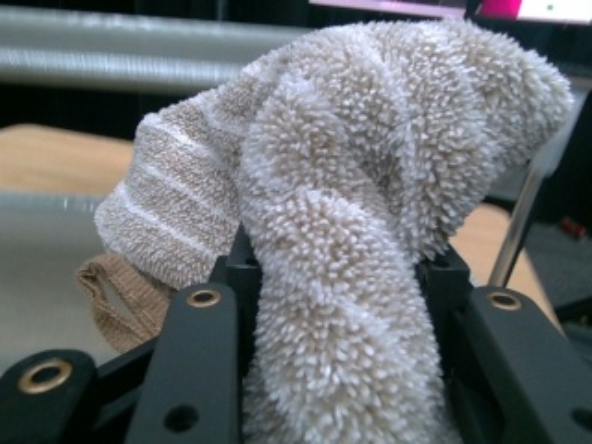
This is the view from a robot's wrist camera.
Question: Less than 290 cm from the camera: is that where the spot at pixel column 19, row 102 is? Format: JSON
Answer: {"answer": true}

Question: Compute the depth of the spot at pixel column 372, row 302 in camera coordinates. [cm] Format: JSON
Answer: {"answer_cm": 7.2}

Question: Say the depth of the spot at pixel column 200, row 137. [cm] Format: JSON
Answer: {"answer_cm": 15.0}

